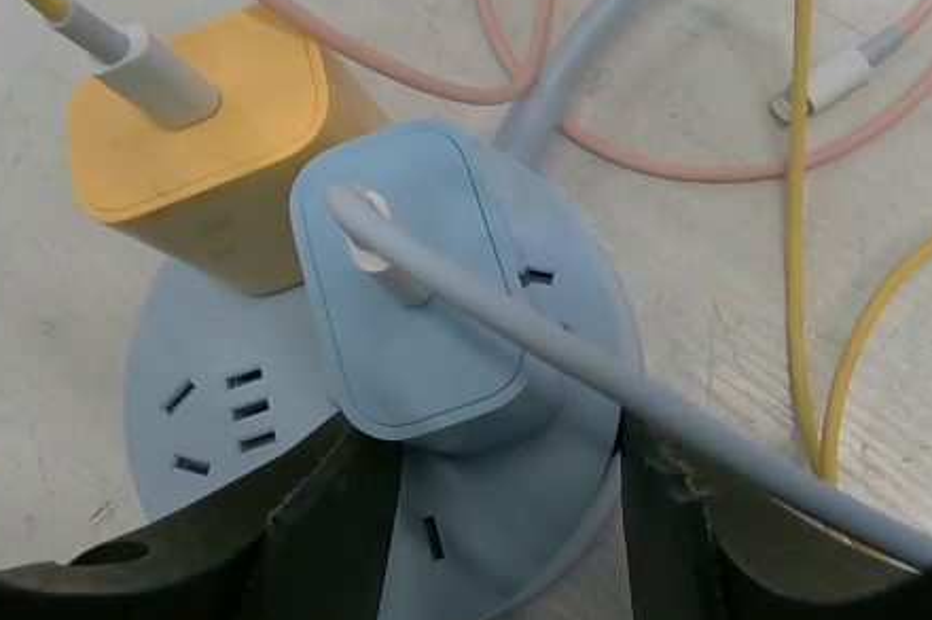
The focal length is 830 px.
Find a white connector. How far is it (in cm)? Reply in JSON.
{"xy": [839, 73], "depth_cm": 16.5}
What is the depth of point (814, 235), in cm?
16.1
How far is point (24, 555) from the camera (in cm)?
18.3
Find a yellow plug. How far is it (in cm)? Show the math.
Location: (200, 193)
Edge pixels: (155, 247), (279, 20)
Apparent size = √((279 − 155)² + (247 − 20)²) = 259 px
True size ≈ 3.9 cm
Depth = focal length × true size / apparent size = 830 × 3.9 / 259 = 12.5 cm
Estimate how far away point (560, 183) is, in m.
0.173
